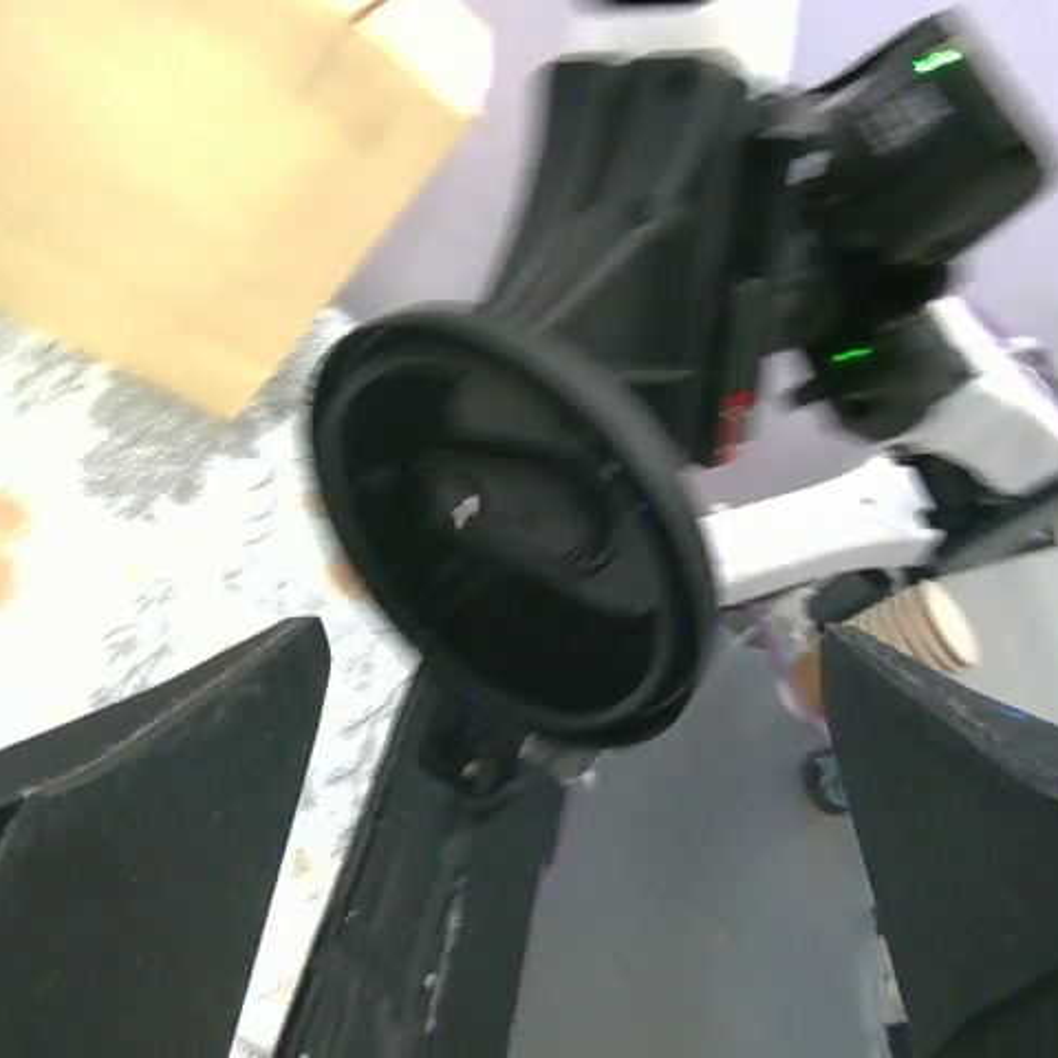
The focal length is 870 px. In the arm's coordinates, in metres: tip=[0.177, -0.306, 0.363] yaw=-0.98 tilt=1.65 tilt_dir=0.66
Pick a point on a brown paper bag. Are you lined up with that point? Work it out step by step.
Brown paper bag: pixel (157, 177)
Where the gripper would land if lowered vertically: left of the image
Gap right in the image ≈ -0.125 m (as if seen from straight overhead; perspective puts the point's pixel right of the landing spot)
Gap up in the image ≈ 0.350 m
Image right, in the arm's axes = (cos(yaw), sin(yaw)) = (cos(-0.98), sin(-0.98)) = (0.557, -0.830)
Image up, in the arm's axes = (-sin(yaw), cos(yaw)) = (0.830, 0.557)
Move = gap right · image right + gap up · image up = -0.125 · (0.557, -0.830) + 0.350 · (0.830, 0.557) = (0.221, 0.299) m
New position = tip + move = (0.177, -0.306) + (0.221, 0.299) = (0.398, -0.007) m
Length of the move = √(0.221² + 0.299²) = 0.372 m
Lined up (within 0.02 m)? 0.372 ≥ 0.02, so no
